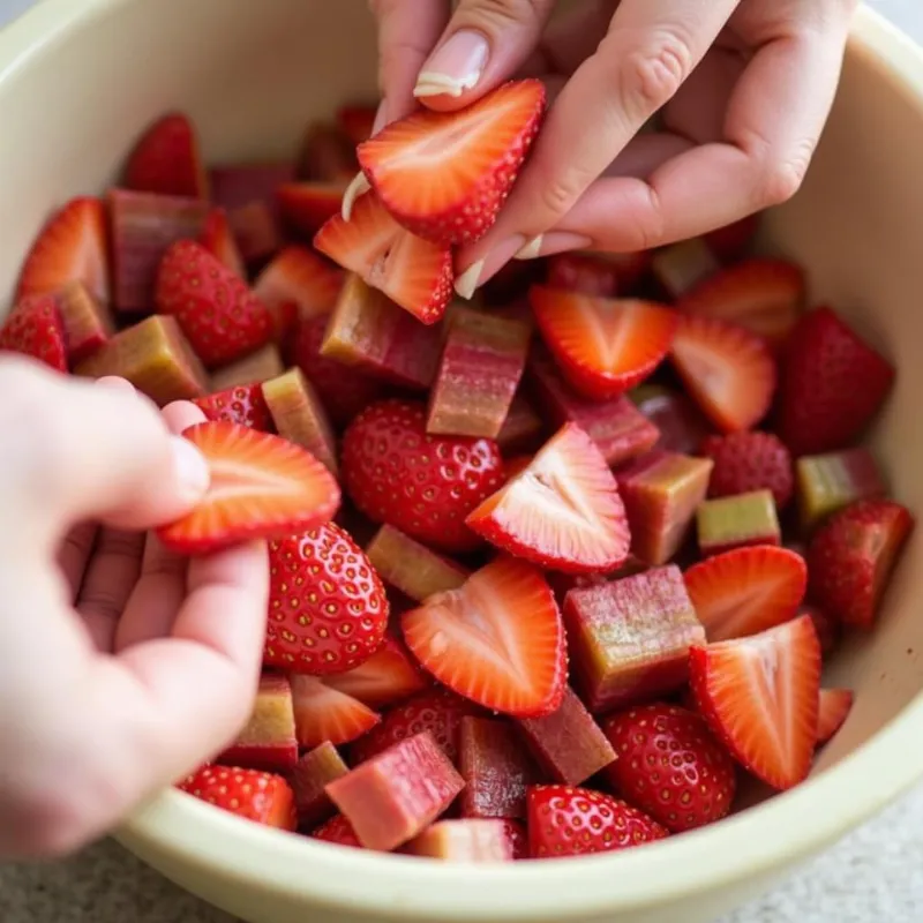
Q1. Give the depth of the strawberry seen at (x=454, y=163) relative to the camera. Answer in cm.
A1. ~33.1 cm

Q2. How far off is the whole strawberry seen at (x=418, y=474) from whoever took this picture, in cm?
A2. ~34.9 cm

Q3. How far away does the surface at (x=189, y=500) sit from the point where this was shot, in cm?
A3. ~29.8 cm

Q4. what is distance of the surface at (x=190, y=90) to the camera
Answer in cm.
A4. ~38.9 cm

Q5. Compare the depth of the surface at (x=47, y=729) and the rhubarb chunk seen at (x=631, y=637); which is closer to the camera?
A5. the surface at (x=47, y=729)

Q6. Depth estimate for the surface at (x=818, y=68), please. Answer in cm.
A6. ~35.5 cm

